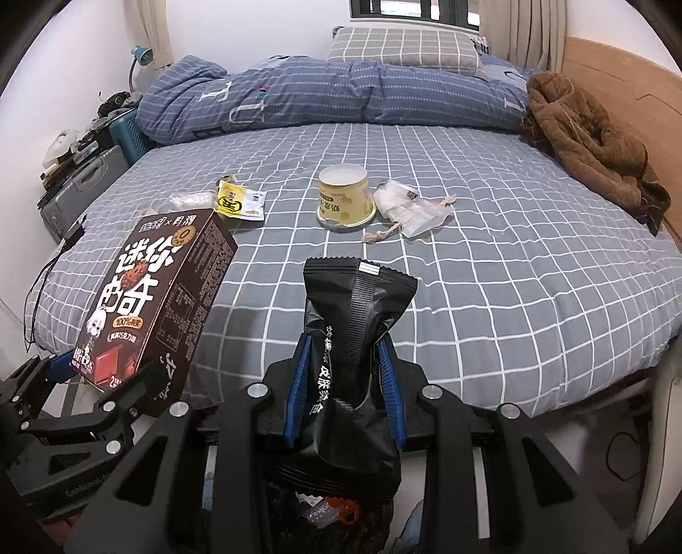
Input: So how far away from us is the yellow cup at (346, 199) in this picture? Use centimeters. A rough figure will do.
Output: 33 centimeters
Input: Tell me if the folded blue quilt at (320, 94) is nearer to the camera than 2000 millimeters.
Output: yes
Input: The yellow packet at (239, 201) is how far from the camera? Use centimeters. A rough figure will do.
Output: 38 centimeters
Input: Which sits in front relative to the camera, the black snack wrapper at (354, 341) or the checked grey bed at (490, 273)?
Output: the black snack wrapper
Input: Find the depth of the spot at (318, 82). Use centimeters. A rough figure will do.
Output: 67 centimeters
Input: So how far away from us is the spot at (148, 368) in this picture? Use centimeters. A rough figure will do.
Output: 10 centimeters
